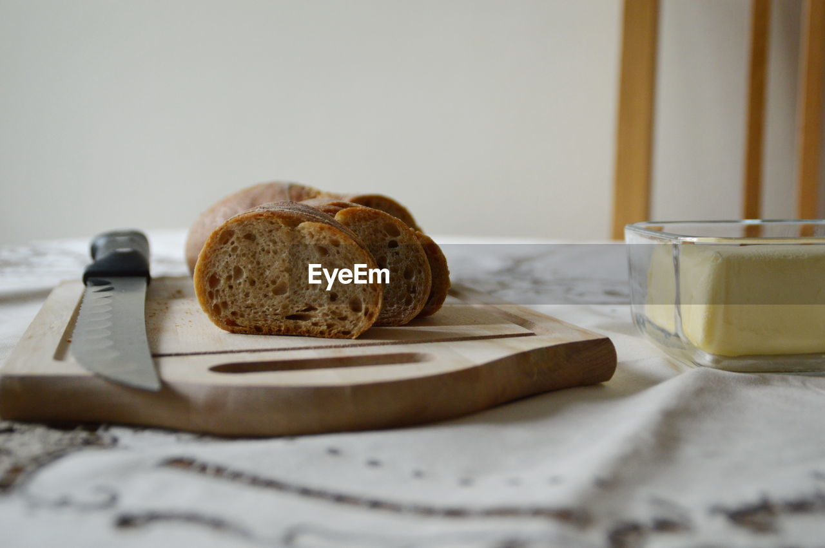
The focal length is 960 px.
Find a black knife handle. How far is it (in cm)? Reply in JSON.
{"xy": [118, 255], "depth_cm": 68.5}
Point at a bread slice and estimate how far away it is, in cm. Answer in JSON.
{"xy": [278, 274], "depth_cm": 53.5}
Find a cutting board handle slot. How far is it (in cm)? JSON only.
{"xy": [321, 362], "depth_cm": 48.2}
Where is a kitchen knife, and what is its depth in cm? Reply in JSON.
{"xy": [116, 312], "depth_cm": 54.7}
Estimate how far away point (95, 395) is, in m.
0.43
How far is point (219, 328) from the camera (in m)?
0.54
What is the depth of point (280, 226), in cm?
53.1
